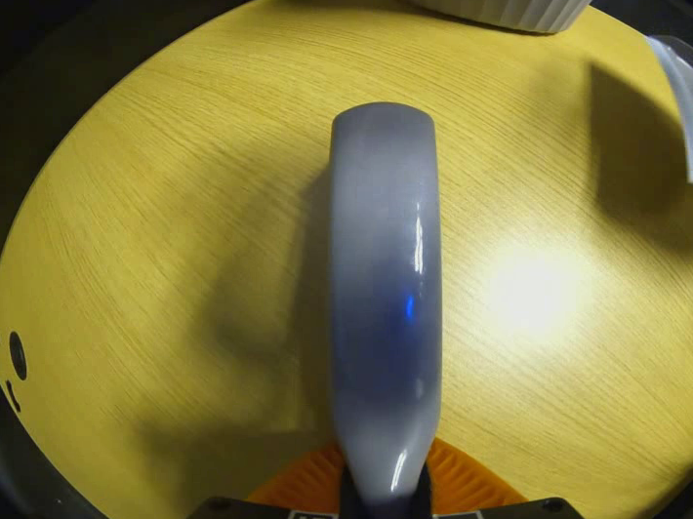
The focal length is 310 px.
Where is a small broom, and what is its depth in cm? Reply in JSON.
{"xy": [386, 279], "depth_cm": 8.5}
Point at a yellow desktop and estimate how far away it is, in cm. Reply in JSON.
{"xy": [175, 228], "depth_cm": 11.5}
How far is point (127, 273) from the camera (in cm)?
11.5
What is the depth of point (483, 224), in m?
0.119
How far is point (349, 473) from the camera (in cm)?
8.9
